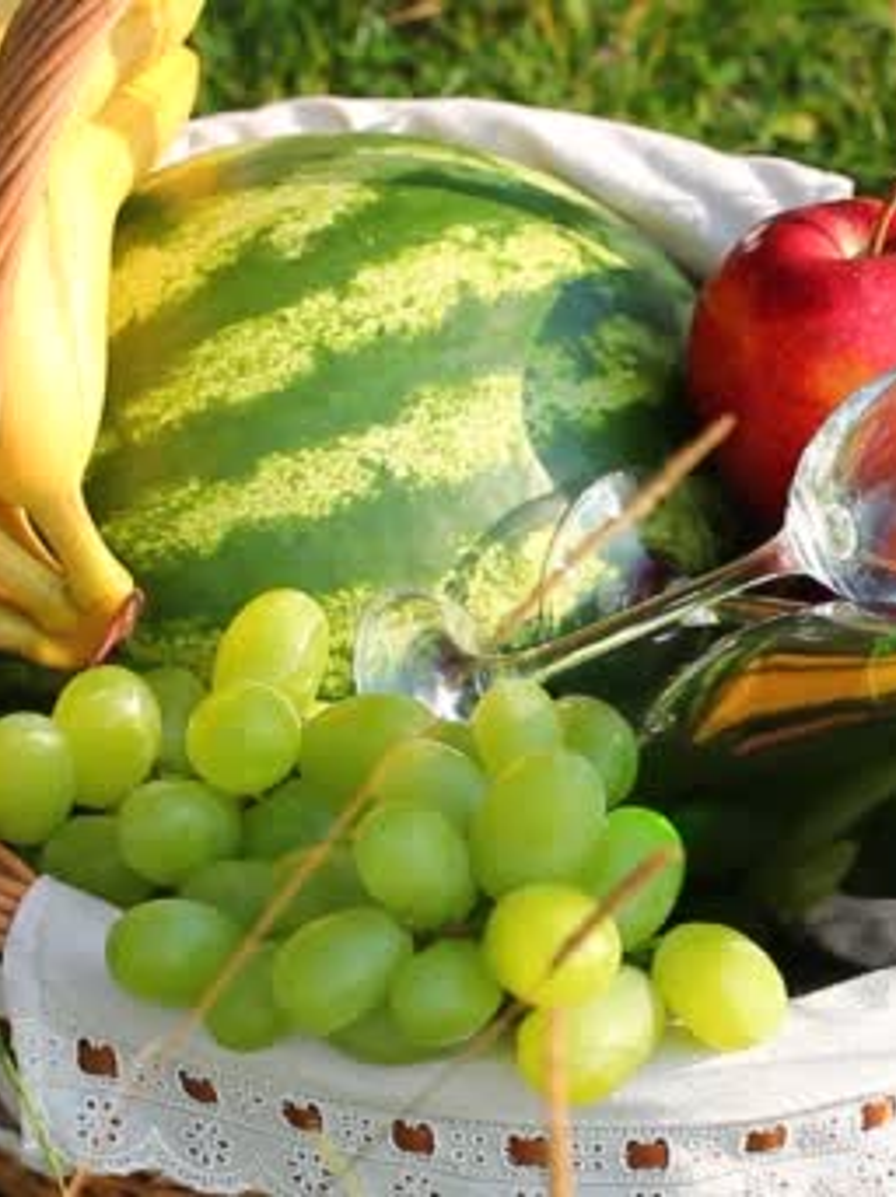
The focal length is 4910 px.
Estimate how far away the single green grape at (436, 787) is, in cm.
97.8
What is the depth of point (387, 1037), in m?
0.96
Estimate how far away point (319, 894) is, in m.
0.98
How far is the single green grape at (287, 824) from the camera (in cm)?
100.8
